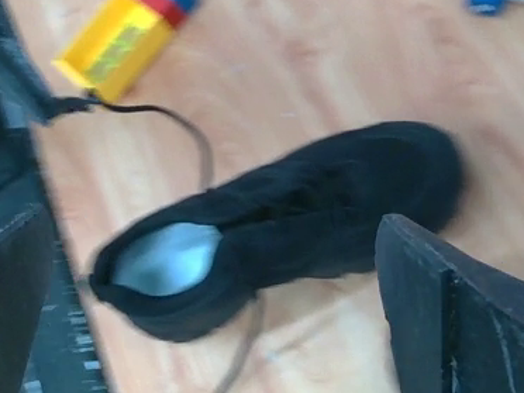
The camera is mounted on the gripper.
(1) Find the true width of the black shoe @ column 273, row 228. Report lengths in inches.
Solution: about 3.2 inches
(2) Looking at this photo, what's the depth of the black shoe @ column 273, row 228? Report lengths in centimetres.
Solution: about 38.8 centimetres
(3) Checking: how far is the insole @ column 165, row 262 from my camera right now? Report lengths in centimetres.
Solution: about 45.4 centimetres
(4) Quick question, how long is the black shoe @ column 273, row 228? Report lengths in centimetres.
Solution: about 25.5 centimetres
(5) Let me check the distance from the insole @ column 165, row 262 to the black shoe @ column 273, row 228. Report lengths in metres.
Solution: about 0.107 metres
